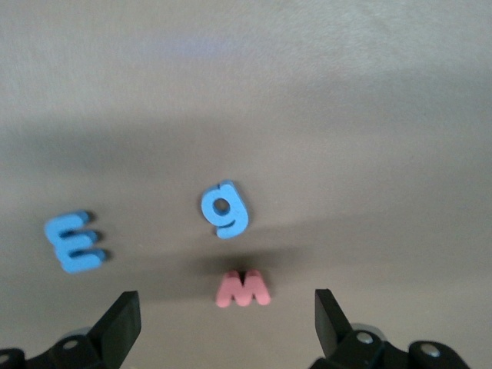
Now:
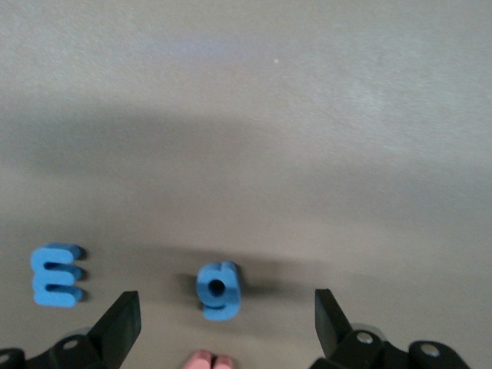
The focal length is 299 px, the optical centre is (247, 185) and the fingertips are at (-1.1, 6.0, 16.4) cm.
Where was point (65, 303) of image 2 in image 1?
[91, 264]
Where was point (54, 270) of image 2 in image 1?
[71, 237]
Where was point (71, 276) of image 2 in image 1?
[88, 239]
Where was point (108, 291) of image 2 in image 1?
[128, 245]
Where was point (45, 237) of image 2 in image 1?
[52, 212]
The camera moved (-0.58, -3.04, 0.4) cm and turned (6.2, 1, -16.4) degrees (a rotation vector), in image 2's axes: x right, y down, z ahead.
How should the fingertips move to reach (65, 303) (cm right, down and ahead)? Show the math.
Same point in image 1: (91, 264)
Lens distortion: small
With the camera's turn undone = (91, 264) rotated by (-6.2, -1, 16.4) degrees = (59, 250)
Shift in y = 250 - 303 = -53 px
Pixels from centre = 250 - 185 = 65 px
Depth = (focal length * move down - pixels from centre * move ahead) / shift = (299 * (-3.04) - 65 * 0.4) / (-53) = (-908.96 - 26) / (-53) = -934.96 / (-53) = 17.6 cm
Right of the camera: about -10.9 cm
Down from the camera: about 7.0 cm
Offset = (right, down, depth) - fingertips = (-10.9, 7.0, 17.6) - (-1.1, 6.0, 16.4) = (-9.8, 1.0, 1.2) cm
Between the fingers? no
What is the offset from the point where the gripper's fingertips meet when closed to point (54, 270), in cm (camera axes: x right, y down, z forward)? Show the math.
Same point in image 1: (71, 237)
Lens distortion: small
With the camera's turn undone = (71, 237) rotated by (-6.2, -1, 16.4) degrees = (49, 217)
Shift in y = 217 - 270 = -53 px
Pixels from centre = 217 - 185 = 32 px
Depth = (focal length * move down - pixels from centre * move ahead) / shift = (299 * (-3.04) - 32 * 0.4) / (-53) = (-908.96 - 12.8) / (-53) = -921.76 / (-53) = 17.4 cm
Right of the camera: about -11.4 cm
Down from the camera: about 5.0 cm
Offset = (right, down, depth) - fingertips = (-11.4, 5.0, 17.4) - (-1.1, 6.0, 16.4) = (-10.3, -1.0, 1.0) cm
Between the fingers? no
